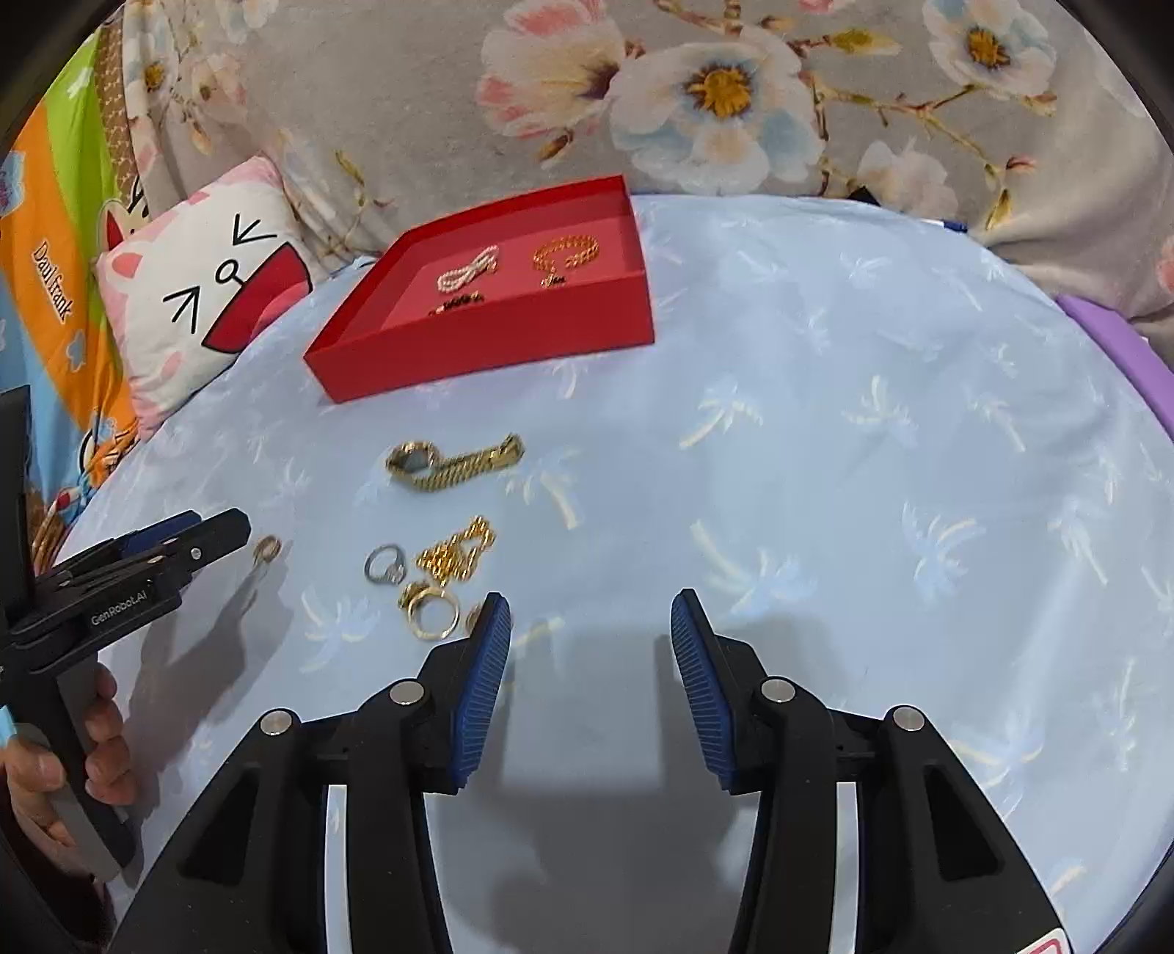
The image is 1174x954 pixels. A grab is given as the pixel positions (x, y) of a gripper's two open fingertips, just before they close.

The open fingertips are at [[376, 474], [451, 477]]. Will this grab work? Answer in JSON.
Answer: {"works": false, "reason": "slips"}

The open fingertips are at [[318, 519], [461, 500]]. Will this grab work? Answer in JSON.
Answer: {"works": false, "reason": "misses"}

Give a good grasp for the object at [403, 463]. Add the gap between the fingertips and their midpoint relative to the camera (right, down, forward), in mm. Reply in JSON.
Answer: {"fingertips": [[381, 473], [537, 447]], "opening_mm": 87, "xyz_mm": [-68, -16, 219]}

